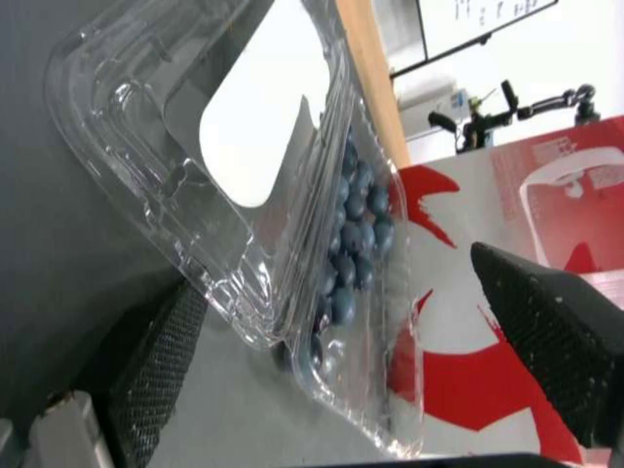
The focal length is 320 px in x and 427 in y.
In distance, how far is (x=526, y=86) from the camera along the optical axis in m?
2.710

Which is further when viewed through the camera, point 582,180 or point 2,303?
point 582,180

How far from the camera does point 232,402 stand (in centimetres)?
12.9

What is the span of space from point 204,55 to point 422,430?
0.306 m

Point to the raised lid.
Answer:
[247,130]

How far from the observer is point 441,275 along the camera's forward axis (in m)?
0.355

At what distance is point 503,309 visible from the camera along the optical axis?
0.103 m

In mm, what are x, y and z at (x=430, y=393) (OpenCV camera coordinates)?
(120, 119, 316)

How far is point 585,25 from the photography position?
2.351 metres

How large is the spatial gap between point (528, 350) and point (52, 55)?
14.6cm

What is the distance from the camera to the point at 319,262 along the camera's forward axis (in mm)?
179

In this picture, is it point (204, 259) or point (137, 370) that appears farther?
point (204, 259)

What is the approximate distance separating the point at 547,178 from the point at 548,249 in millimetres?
52

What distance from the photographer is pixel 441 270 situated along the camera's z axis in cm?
35.8

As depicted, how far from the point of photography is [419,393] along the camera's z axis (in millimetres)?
315

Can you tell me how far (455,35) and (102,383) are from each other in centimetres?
286.2

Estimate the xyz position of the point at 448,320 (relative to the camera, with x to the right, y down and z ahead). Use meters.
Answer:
(0.144, 0.067, 0.333)

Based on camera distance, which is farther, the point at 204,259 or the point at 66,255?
the point at 204,259
